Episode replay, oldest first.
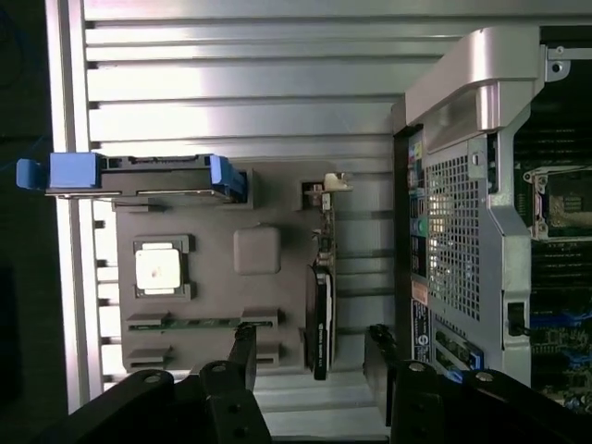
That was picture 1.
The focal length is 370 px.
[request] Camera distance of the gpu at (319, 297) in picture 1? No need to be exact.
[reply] Roughly 12 inches.
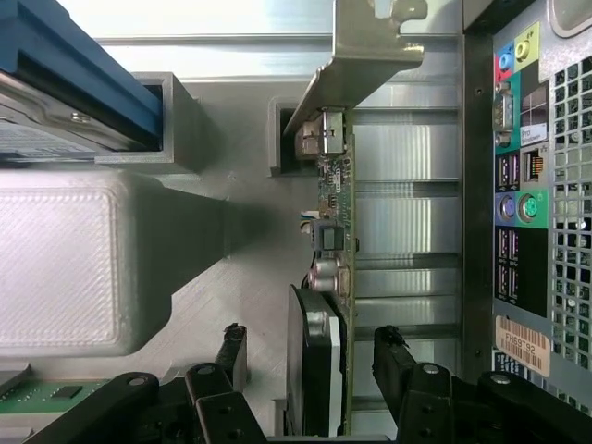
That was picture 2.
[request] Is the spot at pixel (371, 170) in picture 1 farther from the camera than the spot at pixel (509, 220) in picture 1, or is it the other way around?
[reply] Farther: the spot at pixel (371, 170) in picture 1
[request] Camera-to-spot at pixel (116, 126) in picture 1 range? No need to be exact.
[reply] About 14 inches from the camera.
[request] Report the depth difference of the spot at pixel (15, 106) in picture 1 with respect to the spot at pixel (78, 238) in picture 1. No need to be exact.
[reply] 33 inches.
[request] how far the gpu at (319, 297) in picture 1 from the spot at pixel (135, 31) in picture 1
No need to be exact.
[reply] It's about 13 inches.
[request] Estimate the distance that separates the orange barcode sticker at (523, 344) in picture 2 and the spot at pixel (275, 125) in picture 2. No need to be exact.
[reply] approx 6 inches
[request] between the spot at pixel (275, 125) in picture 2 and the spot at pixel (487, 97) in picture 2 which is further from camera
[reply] the spot at pixel (487, 97) in picture 2
